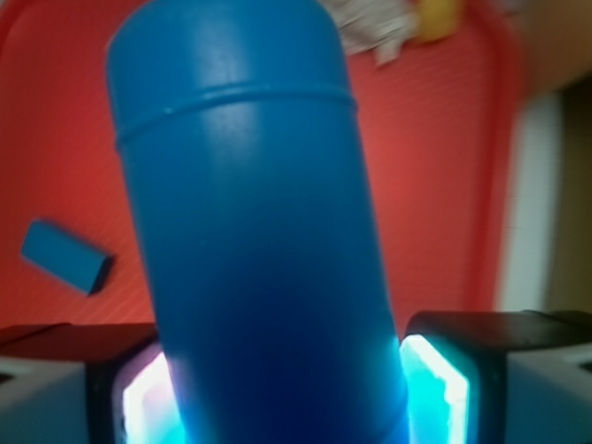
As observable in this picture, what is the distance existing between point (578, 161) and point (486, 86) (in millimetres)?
83

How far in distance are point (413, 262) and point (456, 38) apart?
162 mm

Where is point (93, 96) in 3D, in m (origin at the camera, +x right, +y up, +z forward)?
(-0.149, 0.093, 0.221)

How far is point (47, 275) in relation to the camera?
0.221 meters

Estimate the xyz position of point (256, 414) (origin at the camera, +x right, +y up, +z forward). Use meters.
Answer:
(-0.007, -0.033, 0.053)

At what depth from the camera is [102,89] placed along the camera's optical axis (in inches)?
8.70

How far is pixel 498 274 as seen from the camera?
0.210m

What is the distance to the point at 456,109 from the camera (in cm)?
22.3

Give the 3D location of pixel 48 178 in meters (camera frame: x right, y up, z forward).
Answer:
(-0.185, 0.033, 0.221)

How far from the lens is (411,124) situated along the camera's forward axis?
223mm

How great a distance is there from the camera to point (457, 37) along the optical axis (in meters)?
0.221

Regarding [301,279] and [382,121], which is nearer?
[301,279]

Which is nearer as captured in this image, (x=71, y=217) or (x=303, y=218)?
(x=303, y=218)

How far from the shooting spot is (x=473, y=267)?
220 millimetres

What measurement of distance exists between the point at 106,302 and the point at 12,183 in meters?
0.120

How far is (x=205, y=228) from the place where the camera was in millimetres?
51

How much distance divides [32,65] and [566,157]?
406 millimetres

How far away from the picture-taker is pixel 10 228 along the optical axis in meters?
0.221

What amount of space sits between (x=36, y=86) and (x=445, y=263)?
0.333m

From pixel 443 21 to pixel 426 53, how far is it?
0.073 ft

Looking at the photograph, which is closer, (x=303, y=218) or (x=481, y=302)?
(x=303, y=218)
